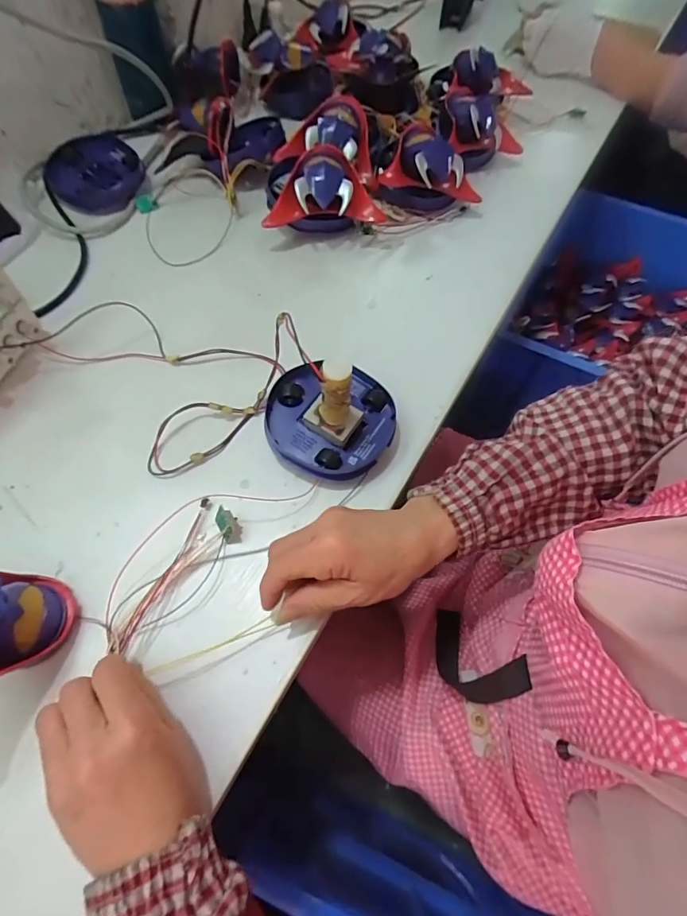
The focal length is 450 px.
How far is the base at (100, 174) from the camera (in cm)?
55.3
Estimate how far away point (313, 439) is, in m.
0.37
